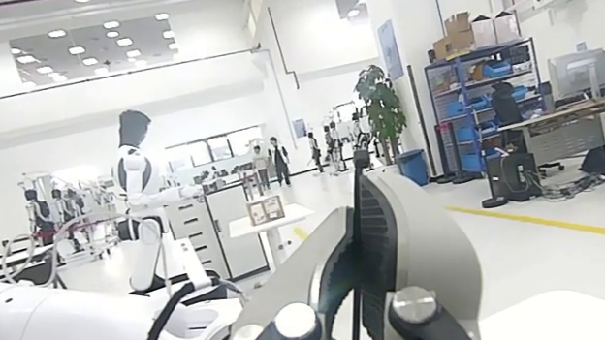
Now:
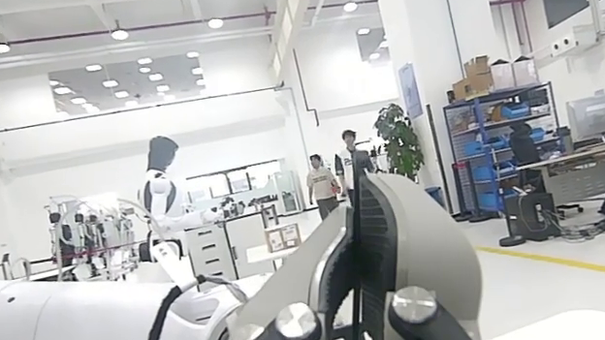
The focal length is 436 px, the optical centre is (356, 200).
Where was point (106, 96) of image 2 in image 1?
[73, 64]
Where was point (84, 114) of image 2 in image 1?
[52, 84]
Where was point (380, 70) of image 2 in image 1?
[359, 28]
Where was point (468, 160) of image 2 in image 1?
[450, 121]
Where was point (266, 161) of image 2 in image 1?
[246, 127]
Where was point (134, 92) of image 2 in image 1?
[103, 59]
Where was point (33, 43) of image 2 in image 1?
out of view
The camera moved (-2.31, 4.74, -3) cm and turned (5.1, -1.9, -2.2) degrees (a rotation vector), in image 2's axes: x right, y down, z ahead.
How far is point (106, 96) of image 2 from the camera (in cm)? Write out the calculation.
Same point in image 1: (73, 64)
Lens distortion: small
Without the rotation = (73, 64) rotated by (-5.1, 1.9, 2.2) degrees = (104, 98)
Parallax in x = 104 - 106 = -2 px, too small to triangulate
Estimated depth ~ 683.7 cm
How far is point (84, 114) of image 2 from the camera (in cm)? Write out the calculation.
Same point in image 1: (52, 84)
Lens distortion: small
Without the rotation = (52, 84) rotated by (-5.1, 1.9, 2.2) degrees = (83, 116)
Parallax in y = 116 - 114 = 2 px, too small to triangulate
Estimated depth ~ 672.4 cm
